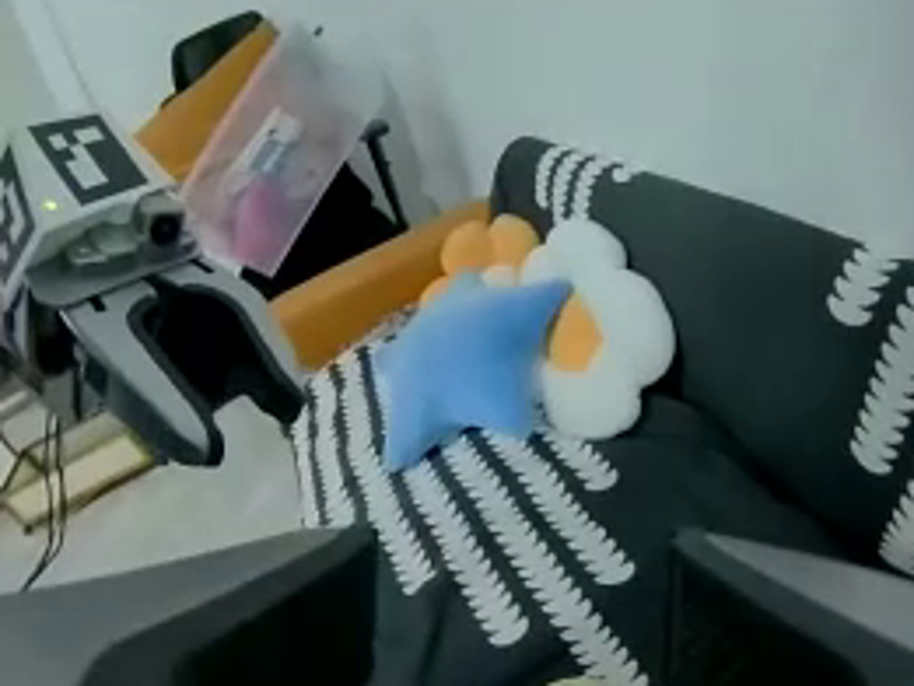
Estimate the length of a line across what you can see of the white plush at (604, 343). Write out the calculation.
True span ≈ 31.1 cm
Opposite edges: (581, 220), (621, 433)
Span in pixels = sqrt((621 - 581)^2 + (433 - 220)^2) = 217 px
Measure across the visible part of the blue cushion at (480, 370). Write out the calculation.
True span ≈ 24.2 cm
Opposite edges: (380, 378), (537, 366)
Span in pixels = sqrt((537 - 380)^2 + (378 - 366)^2) = 157 px
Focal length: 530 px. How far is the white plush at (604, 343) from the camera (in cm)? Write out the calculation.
Depth = focal length * true span / span in pixels = 530 * 31.1 / 217 = 76.0 cm
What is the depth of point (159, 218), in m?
0.244
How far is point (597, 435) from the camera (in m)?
0.711
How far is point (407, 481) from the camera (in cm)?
73.2
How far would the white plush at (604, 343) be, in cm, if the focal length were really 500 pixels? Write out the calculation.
Depth = focal length * true span / span in pixels = 500 * 31.1 / 217 = 71.7 cm
